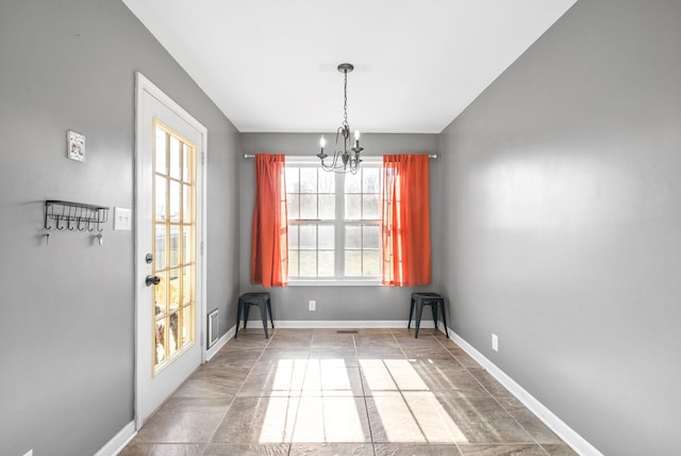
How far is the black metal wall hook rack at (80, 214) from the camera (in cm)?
169.0
